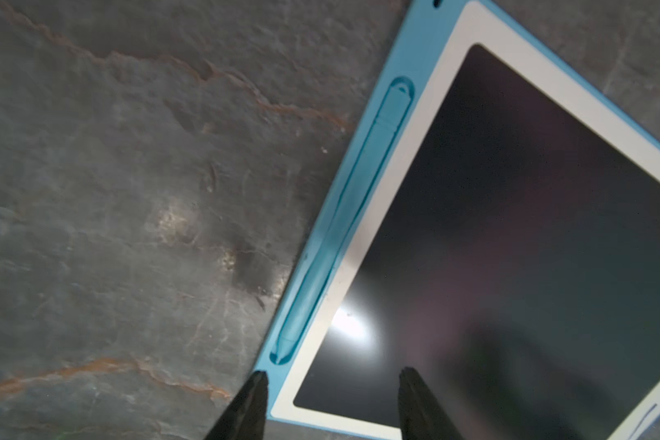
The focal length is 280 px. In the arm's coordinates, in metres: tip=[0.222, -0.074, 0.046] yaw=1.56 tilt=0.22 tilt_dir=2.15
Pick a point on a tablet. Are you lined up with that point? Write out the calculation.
Tablet: pixel (532, 248)
Going straight down, the gripper lands at: (316, 320)
Offset right in the picture ≈ 0.105 m
Offset up in the picture ≈ 0.027 m
Picture right, in the arm's axes = (cos(yaw), sin(yaw)) = (cos(1.56), sin(1.56)) = (0.011, 1.000)
Picture up, in the arm's axes = (-sin(yaw), cos(yaw)) = (-1.000, 0.011)
Move = offset right × picture right + offset up × picture up = 0.105 × (0.011, 1.000) + 0.027 × (-1.000, 0.011) = (-0.026, 0.105) m
Target = tip + move = (0.222, -0.074) + (-0.026, 0.105) = (0.196, 0.031) m
Length of the move = √((-0.026)² + 0.105²) = 0.108 m
Lined up (within 0.02 m)? 0.108 ≥ 0.02, so no
